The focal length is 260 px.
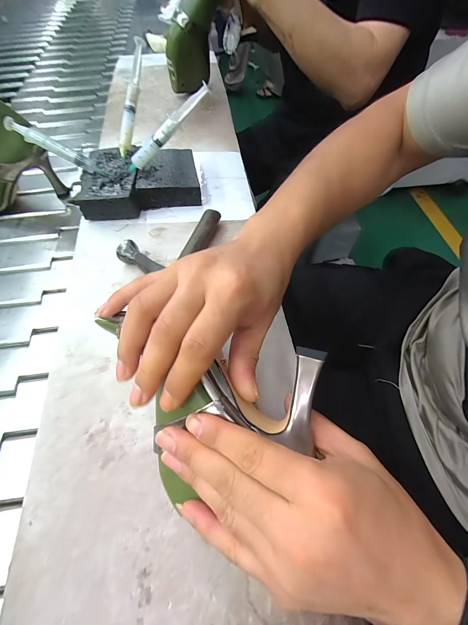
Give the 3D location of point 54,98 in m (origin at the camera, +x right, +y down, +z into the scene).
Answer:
(-0.483, -0.576, 0.710)

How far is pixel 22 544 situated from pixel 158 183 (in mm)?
392

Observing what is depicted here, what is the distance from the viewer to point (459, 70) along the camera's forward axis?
0.733 feet

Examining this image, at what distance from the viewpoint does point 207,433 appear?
15.9 centimetres

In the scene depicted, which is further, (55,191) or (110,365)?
(55,191)

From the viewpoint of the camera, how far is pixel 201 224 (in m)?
0.334

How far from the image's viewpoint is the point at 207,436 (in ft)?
0.522

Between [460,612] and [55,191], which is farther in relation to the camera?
[55,191]

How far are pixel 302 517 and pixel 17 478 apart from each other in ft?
0.980

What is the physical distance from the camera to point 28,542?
198 millimetres

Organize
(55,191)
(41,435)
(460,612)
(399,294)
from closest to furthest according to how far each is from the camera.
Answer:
(460,612) → (41,435) → (399,294) → (55,191)

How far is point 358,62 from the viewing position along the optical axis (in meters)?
0.426

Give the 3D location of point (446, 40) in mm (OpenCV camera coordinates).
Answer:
(755, -965, 916)

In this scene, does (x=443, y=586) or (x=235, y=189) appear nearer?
(x=443, y=586)

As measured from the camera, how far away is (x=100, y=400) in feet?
0.813

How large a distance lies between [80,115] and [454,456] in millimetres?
990

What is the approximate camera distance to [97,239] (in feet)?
1.162

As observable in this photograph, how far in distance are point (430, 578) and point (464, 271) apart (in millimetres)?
311

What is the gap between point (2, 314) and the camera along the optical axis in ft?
1.202

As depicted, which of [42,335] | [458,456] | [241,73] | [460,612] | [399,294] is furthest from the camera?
[241,73]

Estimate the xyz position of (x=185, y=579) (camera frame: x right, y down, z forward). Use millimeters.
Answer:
(-35, 192, 185)

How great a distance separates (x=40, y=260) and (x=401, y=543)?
0.523m

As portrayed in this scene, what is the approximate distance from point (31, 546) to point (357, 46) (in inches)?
28.84
